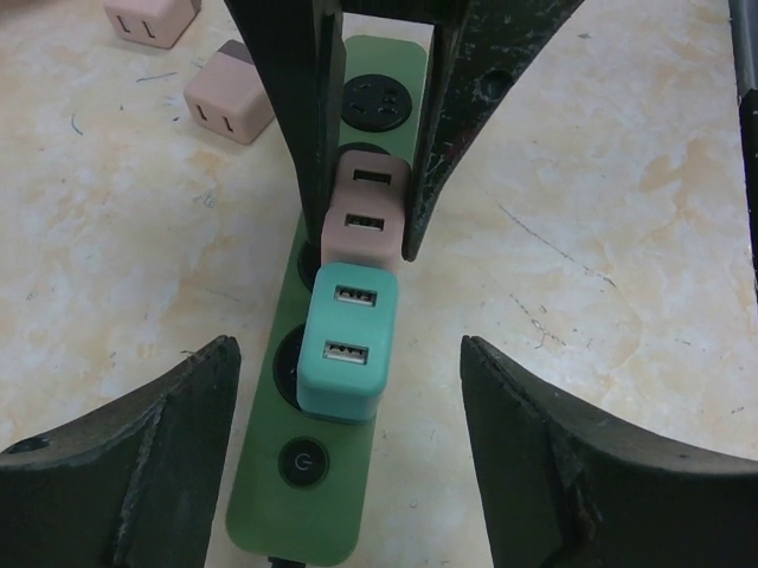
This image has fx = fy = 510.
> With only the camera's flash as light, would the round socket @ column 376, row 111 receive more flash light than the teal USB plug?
no
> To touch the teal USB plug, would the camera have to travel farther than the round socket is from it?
no
